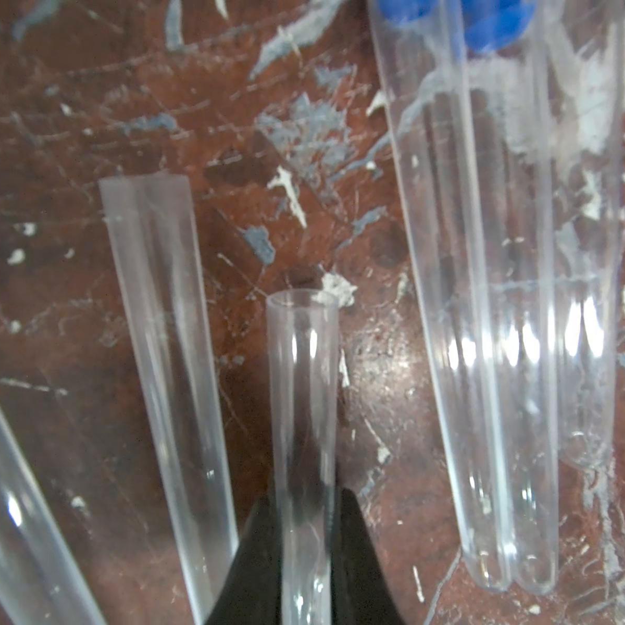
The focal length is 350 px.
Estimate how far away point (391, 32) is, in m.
0.06
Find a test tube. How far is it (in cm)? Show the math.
Position in the image: (311, 470)
Edges: (274, 457), (334, 456)
Size in the image = √((334 − 274)² + (457 − 456)²) = 60 px
Real size ≈ 1.6 cm
Depth = focal length × real size / size in the image = 350 × 1.6 / 60 = 9.3 cm
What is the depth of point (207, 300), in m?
0.08
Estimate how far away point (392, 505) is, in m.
0.10
